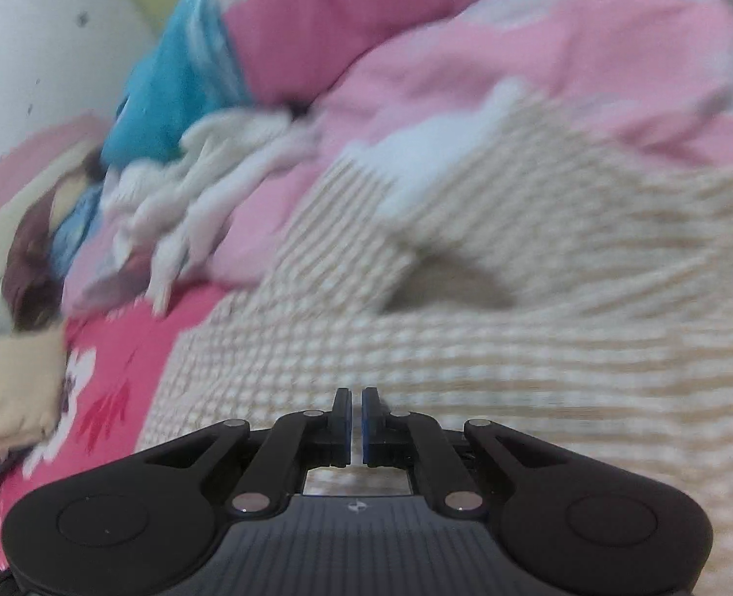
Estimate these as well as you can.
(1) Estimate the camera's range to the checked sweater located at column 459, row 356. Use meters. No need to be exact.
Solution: 0.16
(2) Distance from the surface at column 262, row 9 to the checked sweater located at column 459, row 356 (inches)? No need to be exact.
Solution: 16
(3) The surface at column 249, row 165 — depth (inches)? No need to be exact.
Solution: 14
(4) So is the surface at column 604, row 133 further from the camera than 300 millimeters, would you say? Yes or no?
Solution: No
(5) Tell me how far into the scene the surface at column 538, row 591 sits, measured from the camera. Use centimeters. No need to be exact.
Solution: 3
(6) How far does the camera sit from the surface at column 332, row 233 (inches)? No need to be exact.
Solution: 9
